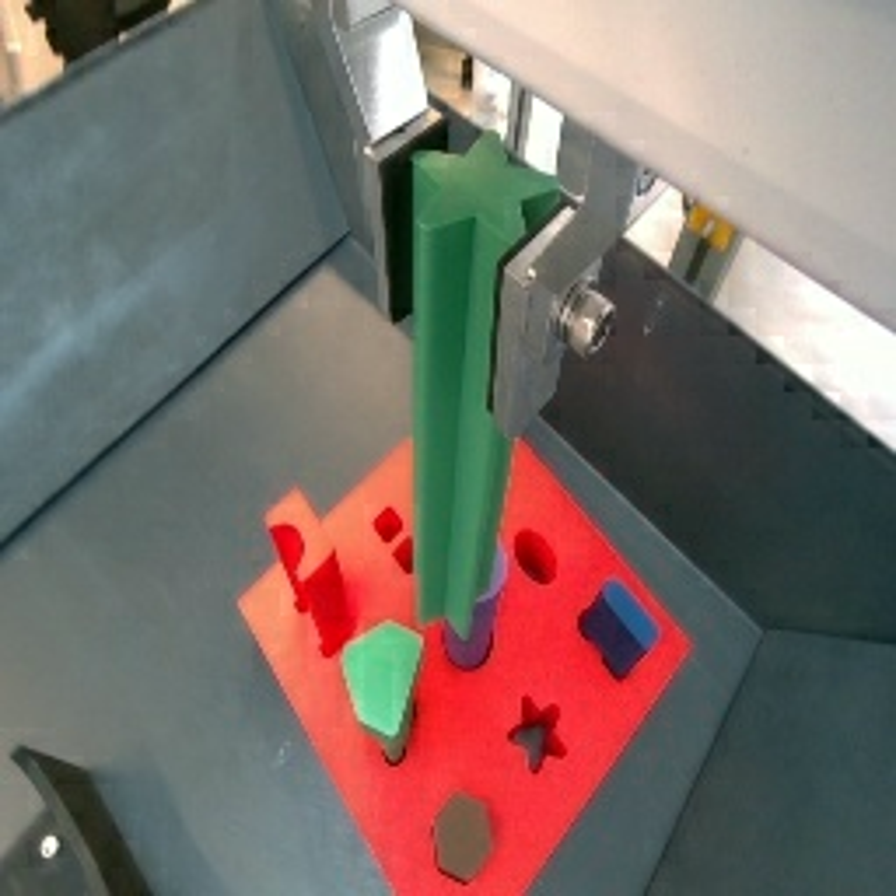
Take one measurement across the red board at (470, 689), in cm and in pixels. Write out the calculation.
Actual size ≈ 24.2 cm
Edges: (325, 768), (649, 594)
Size in pixels = sqrt((649 - 325)^2 + (768 - 594)^2) = 368 px
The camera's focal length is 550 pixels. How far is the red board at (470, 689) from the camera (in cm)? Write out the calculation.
Depth = focal length * actual size / size in pixels = 550 * 24.2 / 368 = 36.2 cm
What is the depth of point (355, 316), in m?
0.56
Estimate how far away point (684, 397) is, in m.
0.41
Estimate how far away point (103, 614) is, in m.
0.43
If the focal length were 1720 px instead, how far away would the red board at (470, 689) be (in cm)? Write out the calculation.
Depth = focal length * actual size / size in pixels = 1720 * 24.2 / 368 = 113.1 cm
